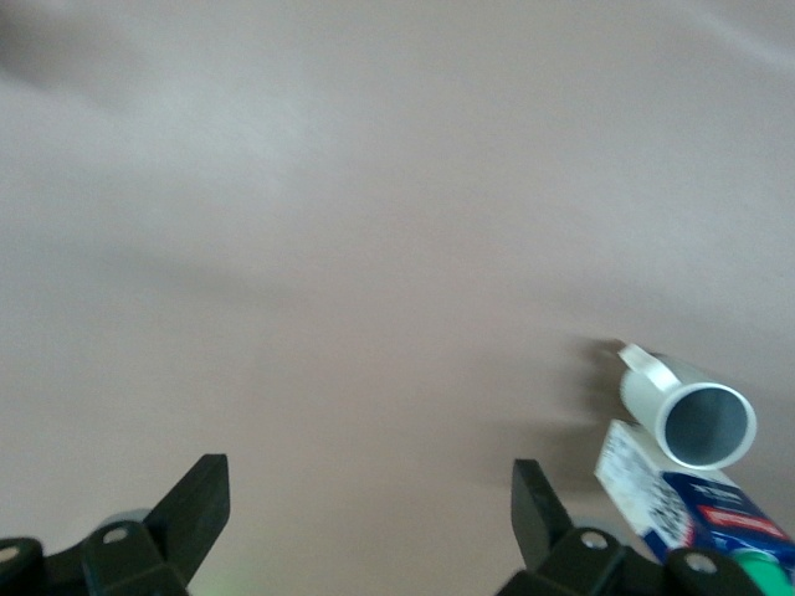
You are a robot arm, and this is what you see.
### How far away along the pointing direction is the cup from the gripper fingertips? Report lengths in centimetres.
approx. 30.8 cm

### Tell me how the hand must move, in its own frame, to be at the green cap. Report lengths in centimetres.
right: 25.6 cm, down: 13.1 cm, forward: 15.3 cm

### how much to nudge the hand left or right for the cup
Report lengths in centimetres.
right: 30.9 cm

